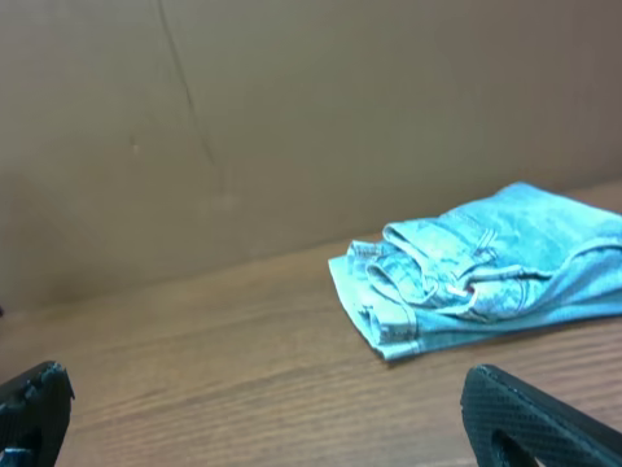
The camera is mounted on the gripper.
**Question:** Give me the depth of the sky-blue garment @ x=530, y=260.
**Answer:** 418 millimeters

**Question:** What lateral correction lines the TCP up with the sky-blue garment @ x=530, y=260?
**Answer:** 263 millimeters to the right

